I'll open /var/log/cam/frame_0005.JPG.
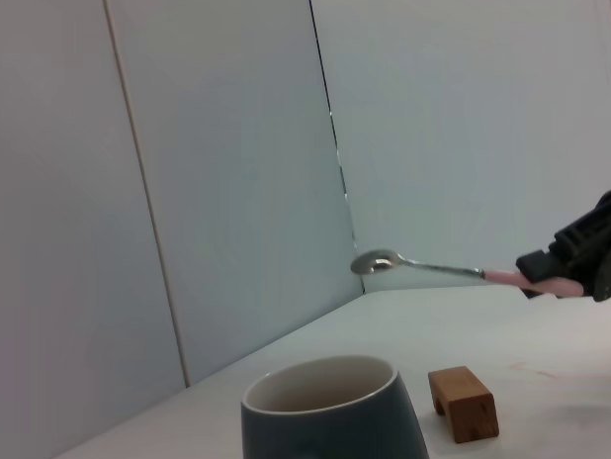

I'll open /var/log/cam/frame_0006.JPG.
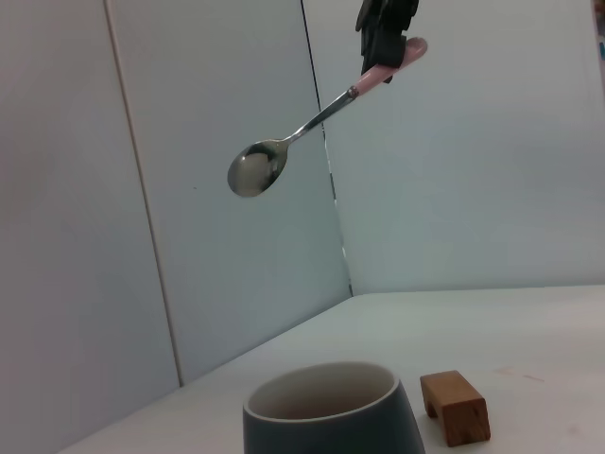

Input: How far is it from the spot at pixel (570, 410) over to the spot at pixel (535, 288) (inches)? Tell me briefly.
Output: The distance is about 15.6 inches.
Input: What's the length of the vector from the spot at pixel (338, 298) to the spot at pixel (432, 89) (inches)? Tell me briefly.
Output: 13.8 inches or so.
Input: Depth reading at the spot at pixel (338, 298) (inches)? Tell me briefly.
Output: Looks like 36.4 inches.
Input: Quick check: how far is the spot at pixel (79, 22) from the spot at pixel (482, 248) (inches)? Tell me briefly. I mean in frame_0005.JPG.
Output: The distance is about 22.7 inches.
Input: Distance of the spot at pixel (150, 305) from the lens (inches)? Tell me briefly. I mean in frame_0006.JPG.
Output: Close to 24.2 inches.
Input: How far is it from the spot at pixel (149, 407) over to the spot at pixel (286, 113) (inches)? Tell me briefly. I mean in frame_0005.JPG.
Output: My estimate is 17.2 inches.
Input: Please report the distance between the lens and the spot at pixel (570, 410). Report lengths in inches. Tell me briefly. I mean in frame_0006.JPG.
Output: Depth: 16.1 inches.
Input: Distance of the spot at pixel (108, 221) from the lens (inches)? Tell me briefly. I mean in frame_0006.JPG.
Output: I'd estimate 22.8 inches.
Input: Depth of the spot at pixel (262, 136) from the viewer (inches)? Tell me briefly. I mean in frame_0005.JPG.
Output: It's roughly 31.4 inches from the lens.
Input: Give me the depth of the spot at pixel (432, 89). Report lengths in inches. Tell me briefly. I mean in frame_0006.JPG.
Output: It's 32.1 inches away.
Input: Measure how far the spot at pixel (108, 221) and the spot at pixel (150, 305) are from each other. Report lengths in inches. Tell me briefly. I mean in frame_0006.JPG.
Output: Straight line: 3.9 inches.
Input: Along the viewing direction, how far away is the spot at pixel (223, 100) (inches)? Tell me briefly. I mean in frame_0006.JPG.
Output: Close to 29.1 inches.
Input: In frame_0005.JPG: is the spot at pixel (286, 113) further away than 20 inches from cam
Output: Yep
